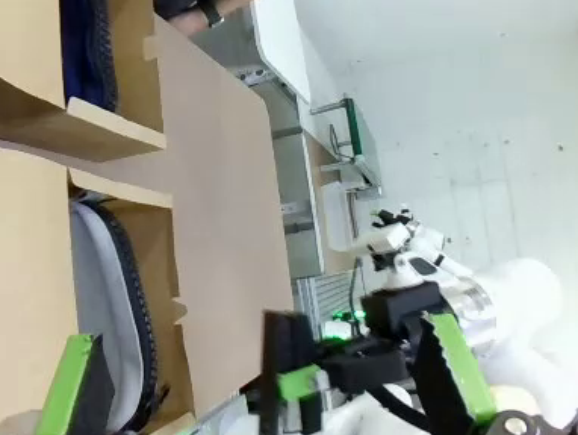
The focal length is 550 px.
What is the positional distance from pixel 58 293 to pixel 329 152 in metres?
2.033

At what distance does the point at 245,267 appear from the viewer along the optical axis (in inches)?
39.41

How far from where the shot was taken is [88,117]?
435mm

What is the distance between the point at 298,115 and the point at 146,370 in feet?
5.360

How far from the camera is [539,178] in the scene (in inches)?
135.27

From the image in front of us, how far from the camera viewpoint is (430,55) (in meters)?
3.623

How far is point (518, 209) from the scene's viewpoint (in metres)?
3.464

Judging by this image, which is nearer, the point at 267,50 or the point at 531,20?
the point at 267,50

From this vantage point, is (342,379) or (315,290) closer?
(342,379)

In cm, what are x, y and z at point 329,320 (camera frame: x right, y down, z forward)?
(17.4, 43.7, 231.0)

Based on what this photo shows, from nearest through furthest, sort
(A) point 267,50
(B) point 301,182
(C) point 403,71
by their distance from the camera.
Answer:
1. (A) point 267,50
2. (B) point 301,182
3. (C) point 403,71

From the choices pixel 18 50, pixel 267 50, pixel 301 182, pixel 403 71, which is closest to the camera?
pixel 18 50

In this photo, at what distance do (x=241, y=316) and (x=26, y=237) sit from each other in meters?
0.627

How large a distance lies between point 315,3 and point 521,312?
9.113 feet

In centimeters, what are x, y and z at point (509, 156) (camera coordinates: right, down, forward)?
(148.7, -39.3, 348.7)

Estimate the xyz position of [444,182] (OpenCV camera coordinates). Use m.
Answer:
(1.043, -0.227, 3.586)

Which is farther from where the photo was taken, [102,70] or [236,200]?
[236,200]

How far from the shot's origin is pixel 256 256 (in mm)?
1060

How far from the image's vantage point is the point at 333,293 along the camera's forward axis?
7.891ft

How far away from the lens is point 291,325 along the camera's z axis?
46.2 cm

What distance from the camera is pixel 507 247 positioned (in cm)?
347.2

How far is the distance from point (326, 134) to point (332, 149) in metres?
0.071

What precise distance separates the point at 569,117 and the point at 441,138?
935 mm
